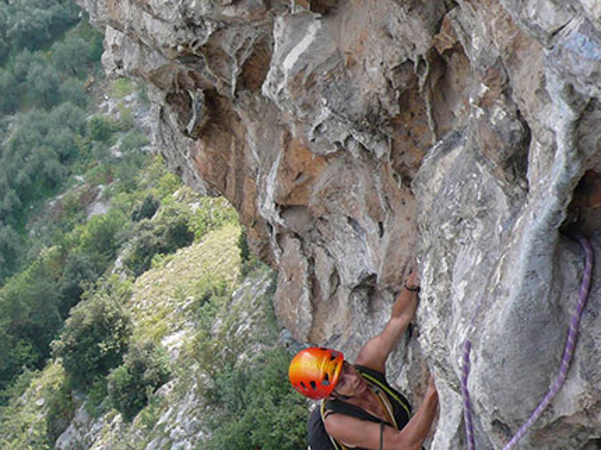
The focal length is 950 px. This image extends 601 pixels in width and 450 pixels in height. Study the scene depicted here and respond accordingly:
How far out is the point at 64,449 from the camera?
28538mm

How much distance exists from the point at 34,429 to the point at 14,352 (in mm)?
6052

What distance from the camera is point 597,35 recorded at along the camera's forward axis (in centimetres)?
437

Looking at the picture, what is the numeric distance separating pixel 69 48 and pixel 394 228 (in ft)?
152

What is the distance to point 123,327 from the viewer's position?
2975 centimetres

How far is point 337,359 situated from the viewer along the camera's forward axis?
704 cm

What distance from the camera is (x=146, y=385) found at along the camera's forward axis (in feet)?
86.4

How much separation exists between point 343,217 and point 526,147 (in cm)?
467

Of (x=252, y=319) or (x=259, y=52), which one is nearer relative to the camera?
(x=259, y=52)

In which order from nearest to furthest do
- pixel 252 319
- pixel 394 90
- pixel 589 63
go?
pixel 589 63, pixel 394 90, pixel 252 319

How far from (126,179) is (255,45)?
3301cm

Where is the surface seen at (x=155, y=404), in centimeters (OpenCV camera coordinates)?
(-387, 481, 2503)

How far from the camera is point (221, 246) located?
30990 mm

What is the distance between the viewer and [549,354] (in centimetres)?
537

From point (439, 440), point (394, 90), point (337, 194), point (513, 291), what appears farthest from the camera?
point (337, 194)

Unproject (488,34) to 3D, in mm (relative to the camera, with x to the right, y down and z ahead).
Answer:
(1085, -1102, 5692)

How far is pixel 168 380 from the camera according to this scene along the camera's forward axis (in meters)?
26.4

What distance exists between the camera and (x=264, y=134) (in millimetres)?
11299

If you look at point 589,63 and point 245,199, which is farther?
point 245,199

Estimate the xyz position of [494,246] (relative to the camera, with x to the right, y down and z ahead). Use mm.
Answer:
(1206, 140, 6045)

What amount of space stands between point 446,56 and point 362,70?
1.09m

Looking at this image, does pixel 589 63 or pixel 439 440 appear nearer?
pixel 589 63

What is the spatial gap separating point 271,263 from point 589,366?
30.4 feet
